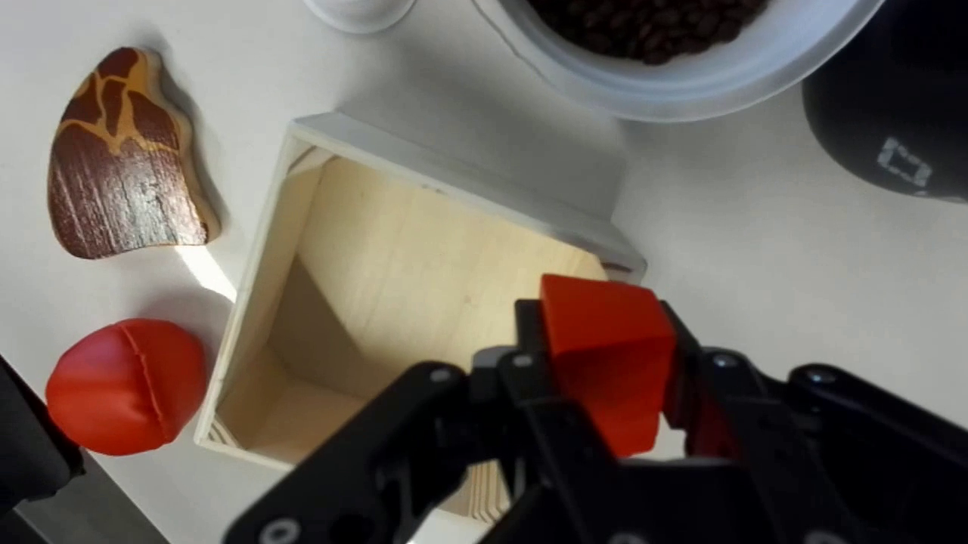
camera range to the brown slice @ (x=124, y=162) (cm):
22.9
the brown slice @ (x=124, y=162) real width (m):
0.063
